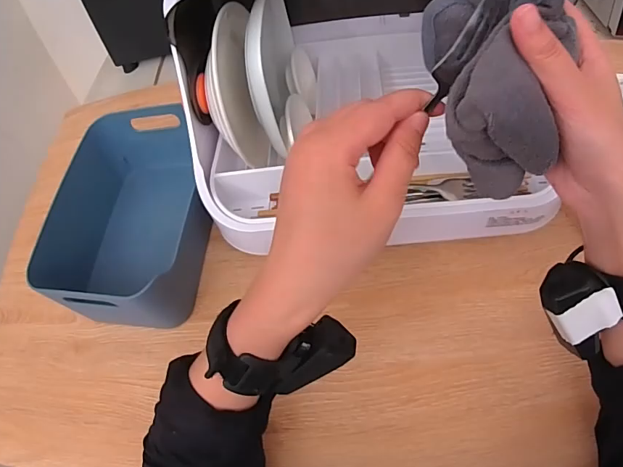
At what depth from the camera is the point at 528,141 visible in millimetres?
188

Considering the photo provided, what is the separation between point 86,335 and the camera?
0.46m

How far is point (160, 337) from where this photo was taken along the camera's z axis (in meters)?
0.44

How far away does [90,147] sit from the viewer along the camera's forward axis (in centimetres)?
49.6

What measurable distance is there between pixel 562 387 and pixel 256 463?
26.7cm

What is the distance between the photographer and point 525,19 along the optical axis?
17.1cm

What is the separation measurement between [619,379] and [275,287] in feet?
0.84

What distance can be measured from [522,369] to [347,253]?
0.785 feet

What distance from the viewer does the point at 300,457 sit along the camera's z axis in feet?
1.16

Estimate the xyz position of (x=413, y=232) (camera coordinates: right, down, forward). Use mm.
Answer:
(96, -1, 416)

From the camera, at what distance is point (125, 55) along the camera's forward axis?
900 mm

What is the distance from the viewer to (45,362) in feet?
1.48

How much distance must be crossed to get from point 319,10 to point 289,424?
0.51 meters

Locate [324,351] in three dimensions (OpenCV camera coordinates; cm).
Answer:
(0.8, 7.5, 27.7)

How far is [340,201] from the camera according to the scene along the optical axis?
0.22 meters

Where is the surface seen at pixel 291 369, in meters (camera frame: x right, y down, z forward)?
(-0.014, 0.090, 0.287)
